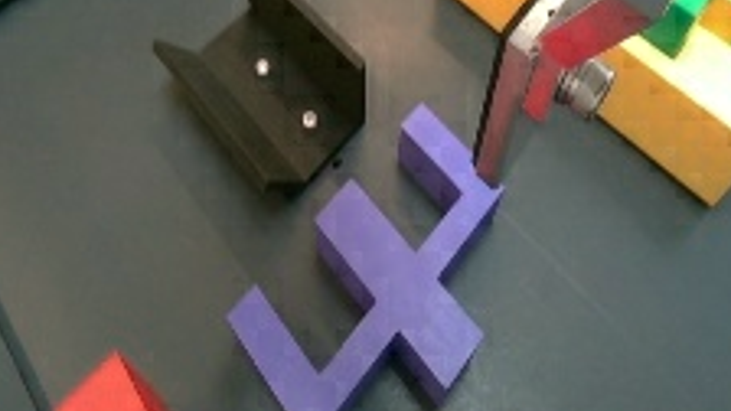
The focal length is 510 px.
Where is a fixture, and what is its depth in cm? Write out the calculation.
Pixel: (272, 96)
Edges: (220, 34), (337, 151)
Size in the image = √((337 − 220)² + (151 − 34)²) = 165 px
Actual size ≈ 12.0 cm
Depth = focal length × actual size / size in the image = 510 × 12.0 / 165 = 37.1 cm
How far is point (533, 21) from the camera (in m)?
0.110
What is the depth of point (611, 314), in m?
0.301
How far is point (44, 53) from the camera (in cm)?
38.9
